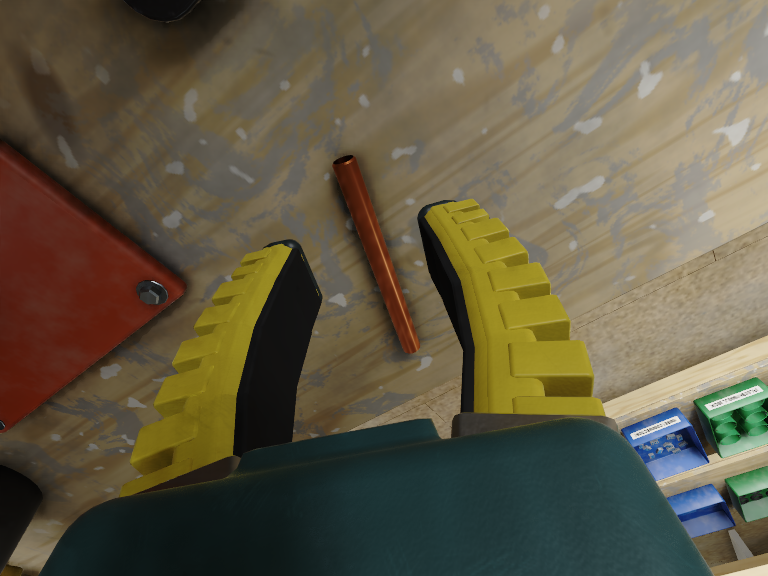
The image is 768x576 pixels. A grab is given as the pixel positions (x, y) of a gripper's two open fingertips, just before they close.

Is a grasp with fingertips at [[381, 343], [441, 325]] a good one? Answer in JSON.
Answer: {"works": false, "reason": "off_balance"}

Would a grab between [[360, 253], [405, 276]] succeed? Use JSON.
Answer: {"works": false, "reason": "finger_hits_object"}

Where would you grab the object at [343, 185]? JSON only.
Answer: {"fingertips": [[358, 272], [408, 258]]}

